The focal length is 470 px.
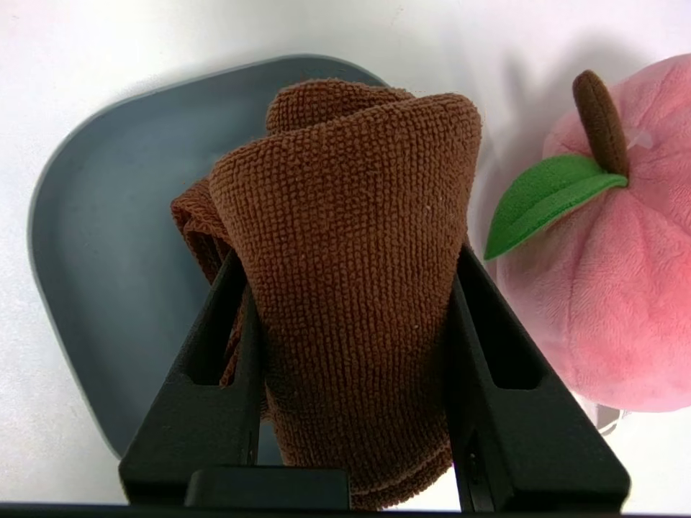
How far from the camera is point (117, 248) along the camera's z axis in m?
0.15

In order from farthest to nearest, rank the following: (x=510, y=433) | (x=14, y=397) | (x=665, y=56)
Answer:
(x=665, y=56)
(x=14, y=397)
(x=510, y=433)

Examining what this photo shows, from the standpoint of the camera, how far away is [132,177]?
0.15 m

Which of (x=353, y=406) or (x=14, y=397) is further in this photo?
(x=14, y=397)

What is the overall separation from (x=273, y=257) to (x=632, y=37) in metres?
0.23

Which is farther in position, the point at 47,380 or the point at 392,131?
the point at 47,380

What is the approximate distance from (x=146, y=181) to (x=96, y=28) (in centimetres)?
5.3

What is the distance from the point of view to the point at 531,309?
16.9cm

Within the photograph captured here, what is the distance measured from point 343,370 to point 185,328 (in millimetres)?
93

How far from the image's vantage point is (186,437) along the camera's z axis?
0.211ft

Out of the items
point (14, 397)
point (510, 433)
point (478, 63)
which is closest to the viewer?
point (510, 433)

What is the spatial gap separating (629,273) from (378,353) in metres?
0.10

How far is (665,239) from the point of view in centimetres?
14.4

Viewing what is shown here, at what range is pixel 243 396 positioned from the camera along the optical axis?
0.07 metres

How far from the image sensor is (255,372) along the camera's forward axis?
0.266 ft

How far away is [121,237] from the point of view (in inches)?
5.89

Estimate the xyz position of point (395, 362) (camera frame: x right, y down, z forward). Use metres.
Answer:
(0.009, 0.019, 0.086)

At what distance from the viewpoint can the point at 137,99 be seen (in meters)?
0.15

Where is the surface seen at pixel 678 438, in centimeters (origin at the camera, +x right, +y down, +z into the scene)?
(17.2, 9.4, 25.7)

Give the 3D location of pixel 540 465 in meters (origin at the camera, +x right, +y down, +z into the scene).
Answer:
(0.025, 0.027, 0.063)

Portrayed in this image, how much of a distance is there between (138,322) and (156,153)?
2.27 inches

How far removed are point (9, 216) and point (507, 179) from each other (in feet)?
0.63

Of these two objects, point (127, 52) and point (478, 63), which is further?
point (478, 63)
